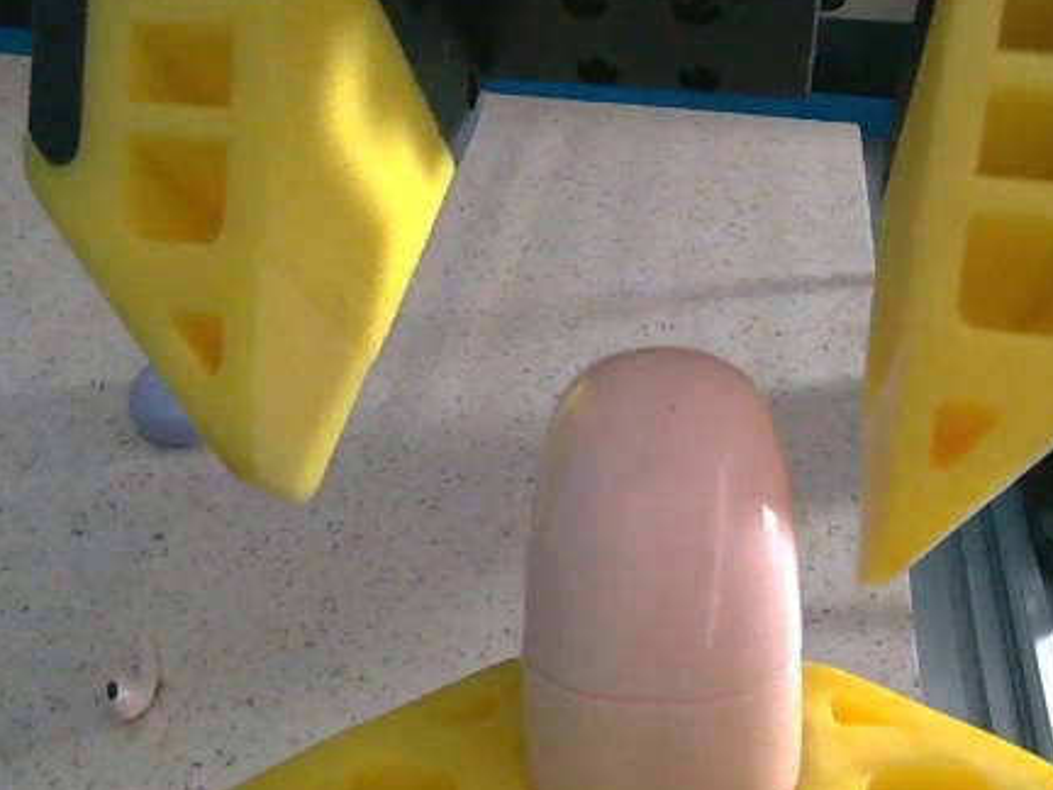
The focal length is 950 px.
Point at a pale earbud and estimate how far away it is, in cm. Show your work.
Position in the image: (127, 693)
Endpoints: (115, 714), (157, 654)
Size in pixels = sqrt((157 - 115)**2 + (714 - 654)**2) = 73 px
Real size ~ 2.4 cm
Depth = focal length * real size / size in pixels = 950 * 2.4 / 73 = 31.2 cm
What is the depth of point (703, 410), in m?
0.068
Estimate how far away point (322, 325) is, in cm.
10.0
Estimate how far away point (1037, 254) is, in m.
0.083
